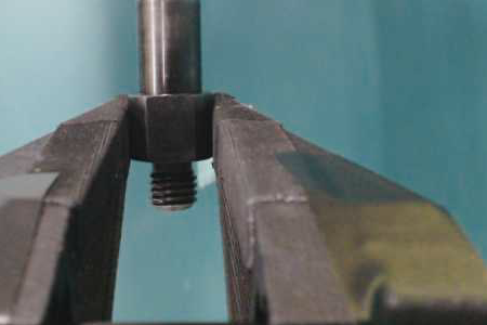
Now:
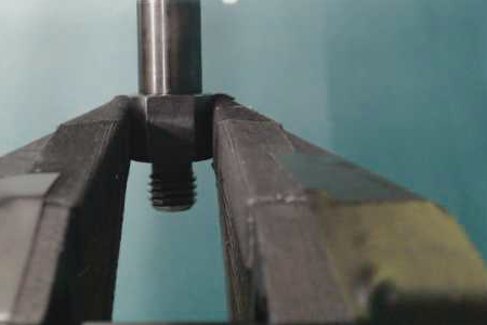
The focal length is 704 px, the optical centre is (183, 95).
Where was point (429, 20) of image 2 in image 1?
out of view
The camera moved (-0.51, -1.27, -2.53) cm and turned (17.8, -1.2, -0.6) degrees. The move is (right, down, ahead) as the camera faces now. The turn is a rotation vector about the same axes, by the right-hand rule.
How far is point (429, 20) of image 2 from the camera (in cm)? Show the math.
In image 1: out of view, so can't triangulate
Depth by eye: about 27.7 cm
